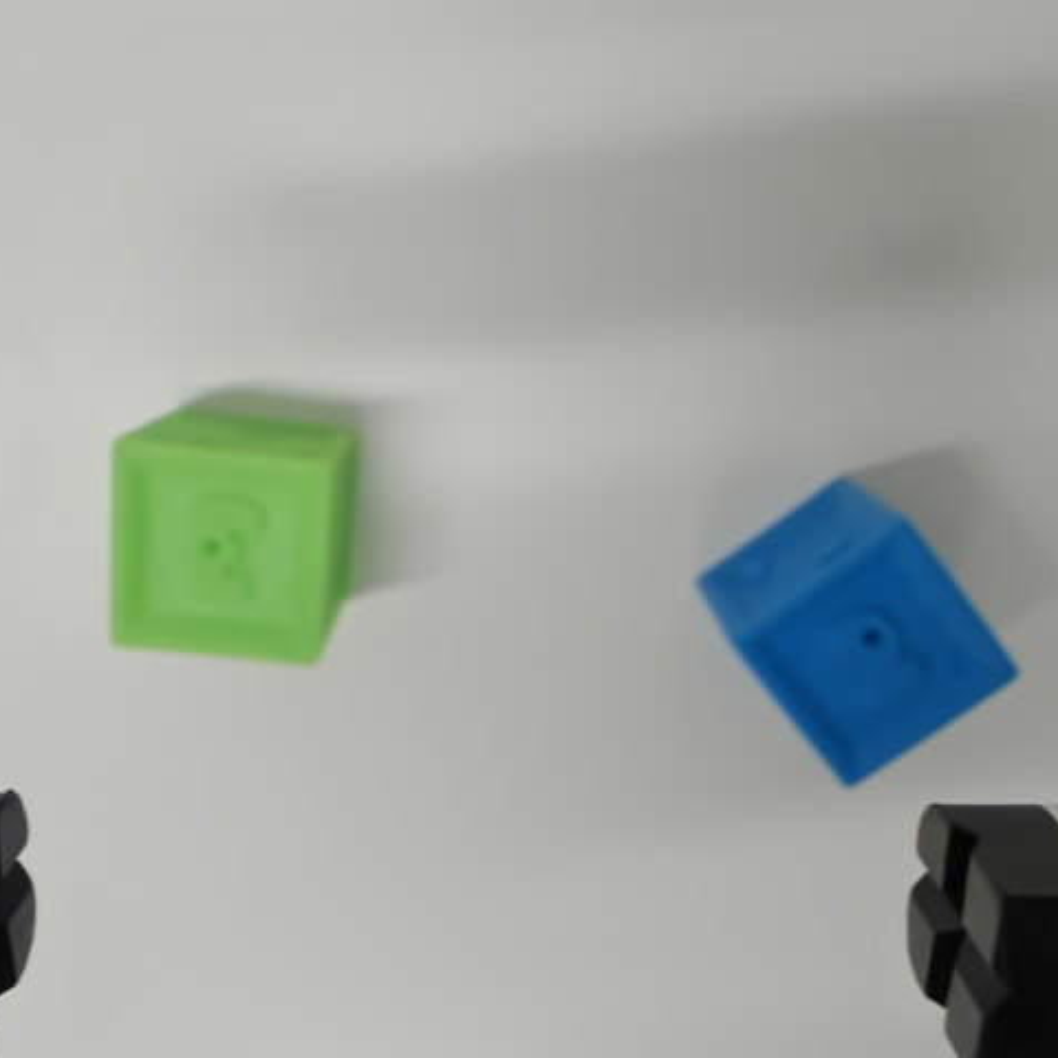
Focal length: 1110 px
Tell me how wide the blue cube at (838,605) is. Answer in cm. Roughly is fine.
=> about 5 cm
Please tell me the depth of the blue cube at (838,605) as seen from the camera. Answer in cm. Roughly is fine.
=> about 29 cm
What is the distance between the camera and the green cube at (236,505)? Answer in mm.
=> about 285 mm
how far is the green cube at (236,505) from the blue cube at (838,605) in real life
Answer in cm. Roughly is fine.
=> about 16 cm
